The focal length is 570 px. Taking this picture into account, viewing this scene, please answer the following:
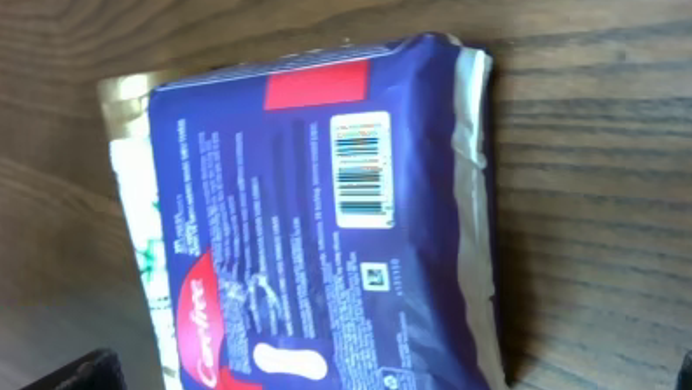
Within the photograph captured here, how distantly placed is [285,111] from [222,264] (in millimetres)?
59

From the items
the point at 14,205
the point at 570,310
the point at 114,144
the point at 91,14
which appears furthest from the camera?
the point at 14,205

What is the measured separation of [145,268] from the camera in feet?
0.807

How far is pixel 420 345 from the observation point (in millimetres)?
162

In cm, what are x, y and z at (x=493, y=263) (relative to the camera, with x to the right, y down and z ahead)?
(5.1, 2.3, 19.0)

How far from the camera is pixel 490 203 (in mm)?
188

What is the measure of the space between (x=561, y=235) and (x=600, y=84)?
5.1 centimetres

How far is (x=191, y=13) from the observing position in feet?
0.897

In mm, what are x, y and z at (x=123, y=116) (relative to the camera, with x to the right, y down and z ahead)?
(-88, -32, 234)

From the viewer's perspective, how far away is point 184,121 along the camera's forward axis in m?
0.203

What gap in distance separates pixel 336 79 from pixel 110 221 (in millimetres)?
228

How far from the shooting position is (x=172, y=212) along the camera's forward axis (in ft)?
0.706

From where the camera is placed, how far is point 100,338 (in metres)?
0.373

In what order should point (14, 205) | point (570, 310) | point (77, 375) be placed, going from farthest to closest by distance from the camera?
point (14, 205), point (570, 310), point (77, 375)

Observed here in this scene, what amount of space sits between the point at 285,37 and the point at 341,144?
0.097m

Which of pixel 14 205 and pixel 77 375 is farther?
pixel 14 205

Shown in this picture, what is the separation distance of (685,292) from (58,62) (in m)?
0.347

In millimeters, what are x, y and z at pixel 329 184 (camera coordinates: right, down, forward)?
(-4, -3, 168)

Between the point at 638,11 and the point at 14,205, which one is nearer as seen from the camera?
the point at 638,11

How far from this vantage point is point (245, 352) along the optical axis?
0.665 ft

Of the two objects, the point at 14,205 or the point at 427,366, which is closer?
the point at 427,366

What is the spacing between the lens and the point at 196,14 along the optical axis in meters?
0.272

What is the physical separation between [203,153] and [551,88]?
0.119 meters
